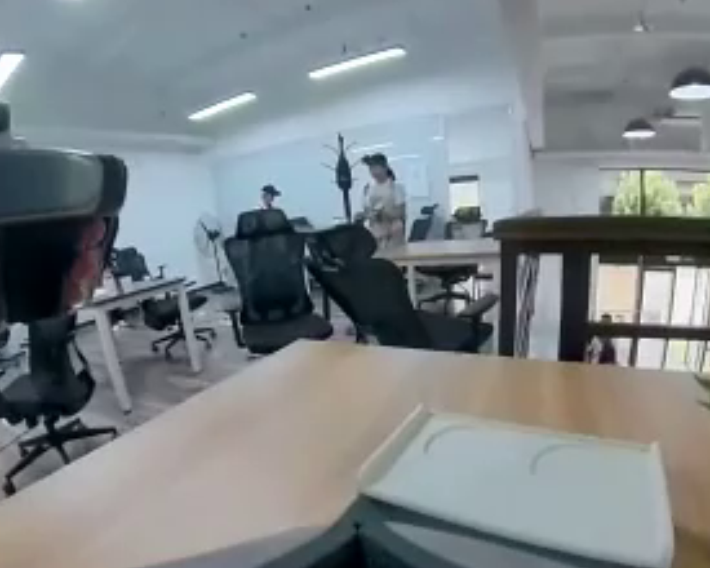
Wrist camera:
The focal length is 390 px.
Query: is the point at (x=236, y=525) further away than 30 in from cam
Result: no
Query: Camera-to-point at (x=135, y=101) range? Give it in inches. No need to be exact. Just the number.
Result: 222
Query: i need the depth for the point at (x=163, y=466)
Give it in inches. No need to be exact. Just the number.
Result: 19
Query: I want the one farther from the camera, the point at (x=308, y=86) or the point at (x=130, y=561).
Result: point at (x=308, y=86)
Query: What's the depth of the point at (x=672, y=484) in this frame? Give it in inches. No need to be exact. Just the number.
Result: 13
Query: Checking: how far is the point at (x=163, y=466) from the point at (x=308, y=86)? Give it in inches. No need to be exact. Just the number.
Result: 247
